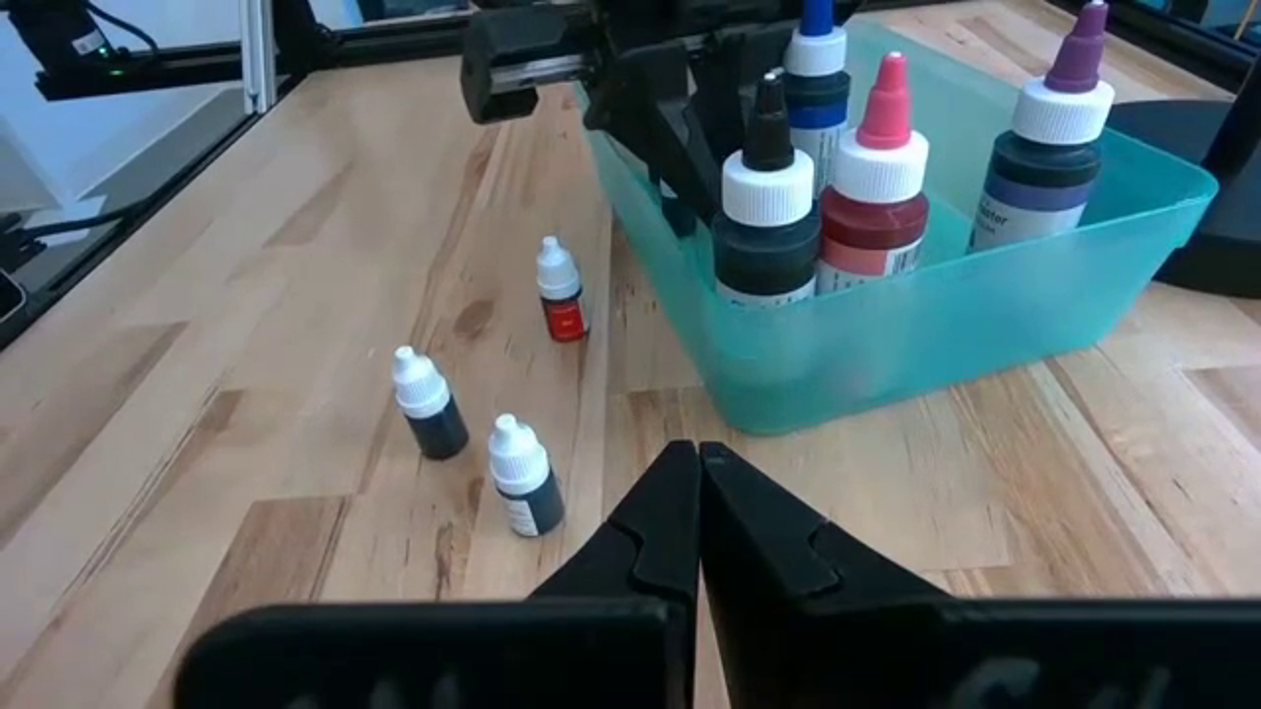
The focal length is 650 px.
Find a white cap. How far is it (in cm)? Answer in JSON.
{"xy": [519, 453], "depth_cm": 19.6}
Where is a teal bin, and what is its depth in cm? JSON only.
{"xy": [802, 363], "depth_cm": 20.7}
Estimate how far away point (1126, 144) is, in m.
0.23
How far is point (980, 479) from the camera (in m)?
0.22
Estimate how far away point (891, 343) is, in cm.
21.4
